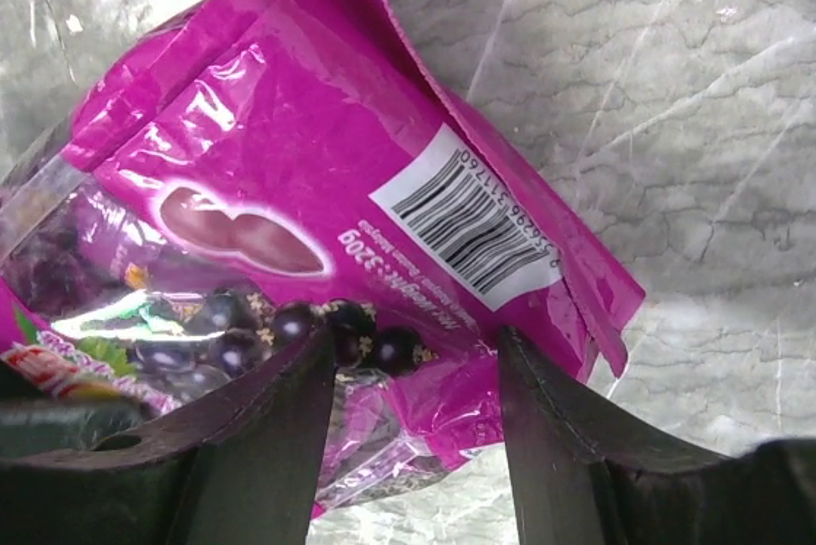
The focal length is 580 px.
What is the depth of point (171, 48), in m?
0.11
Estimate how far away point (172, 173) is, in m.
0.12
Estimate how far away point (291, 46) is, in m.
0.11
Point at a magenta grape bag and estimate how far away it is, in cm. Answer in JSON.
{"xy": [269, 177], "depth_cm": 12.2}
